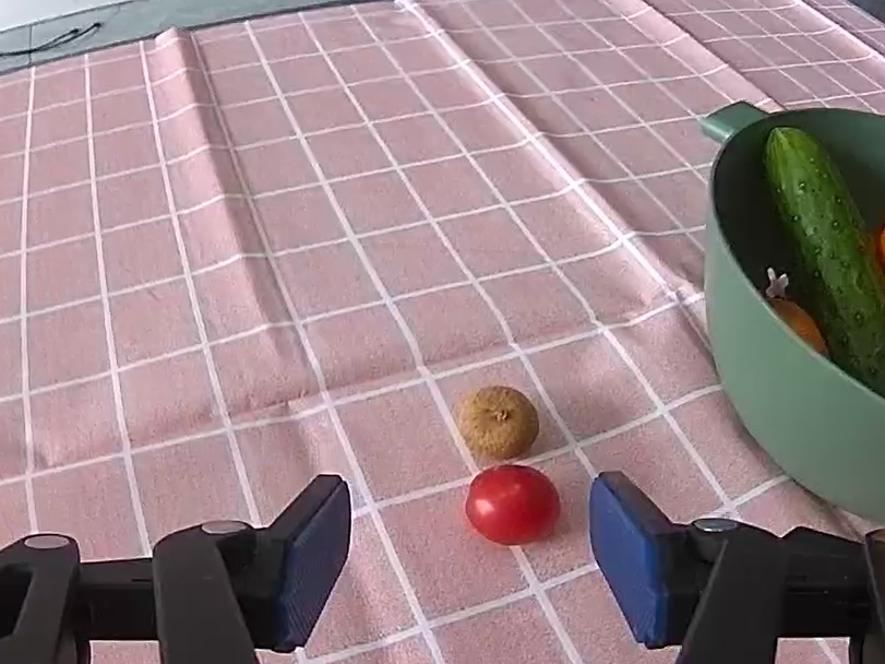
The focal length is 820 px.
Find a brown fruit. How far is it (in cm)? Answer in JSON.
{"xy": [497, 418], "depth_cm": 27.2}
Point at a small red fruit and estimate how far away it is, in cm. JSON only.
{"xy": [515, 502], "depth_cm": 24.9}
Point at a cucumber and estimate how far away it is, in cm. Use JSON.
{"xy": [842, 275], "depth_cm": 28.4}
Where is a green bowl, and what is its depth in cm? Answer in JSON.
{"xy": [830, 434], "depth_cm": 23.0}
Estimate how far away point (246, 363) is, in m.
0.30
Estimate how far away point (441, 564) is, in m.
0.25
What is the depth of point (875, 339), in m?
0.27
